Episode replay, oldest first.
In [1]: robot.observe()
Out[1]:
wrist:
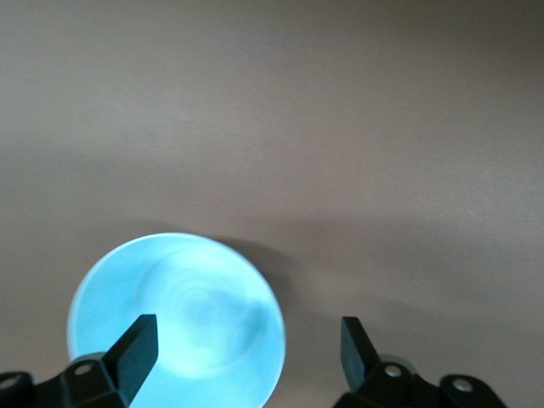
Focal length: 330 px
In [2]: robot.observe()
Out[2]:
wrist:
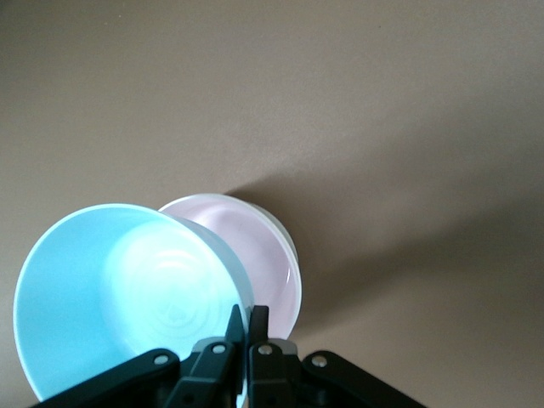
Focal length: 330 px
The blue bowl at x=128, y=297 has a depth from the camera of 0.189 meters.
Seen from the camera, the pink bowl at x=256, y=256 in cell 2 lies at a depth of 0.249 meters.
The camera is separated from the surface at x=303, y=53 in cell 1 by 0.210 meters.
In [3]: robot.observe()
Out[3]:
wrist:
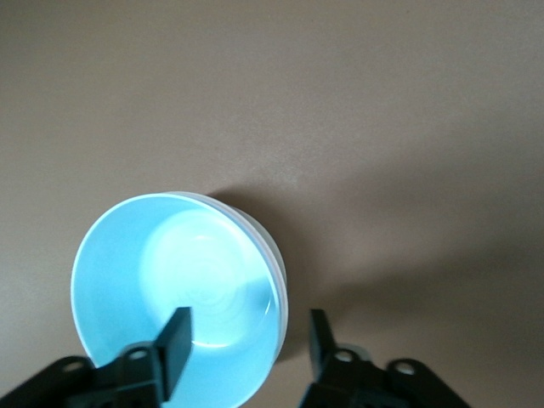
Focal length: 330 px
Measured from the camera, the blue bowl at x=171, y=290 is 0.212 meters away.
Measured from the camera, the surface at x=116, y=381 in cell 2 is 0.097 meters away.
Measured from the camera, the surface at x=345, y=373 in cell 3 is 0.105 meters away.
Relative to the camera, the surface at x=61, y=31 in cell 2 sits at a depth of 0.279 meters.
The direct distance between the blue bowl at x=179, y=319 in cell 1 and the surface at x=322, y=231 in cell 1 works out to 0.111 meters.
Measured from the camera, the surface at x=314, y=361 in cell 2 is 0.109 meters away.
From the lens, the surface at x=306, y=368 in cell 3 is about 0.209 meters away.
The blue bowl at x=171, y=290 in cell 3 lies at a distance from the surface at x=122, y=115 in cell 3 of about 0.128 meters.
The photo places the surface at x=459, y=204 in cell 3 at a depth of 0.179 meters.
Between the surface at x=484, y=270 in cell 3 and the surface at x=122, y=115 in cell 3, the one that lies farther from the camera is the surface at x=122, y=115 in cell 3.
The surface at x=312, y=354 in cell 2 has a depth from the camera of 0.114 meters.
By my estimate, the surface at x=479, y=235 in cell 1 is 0.211 meters from the camera.
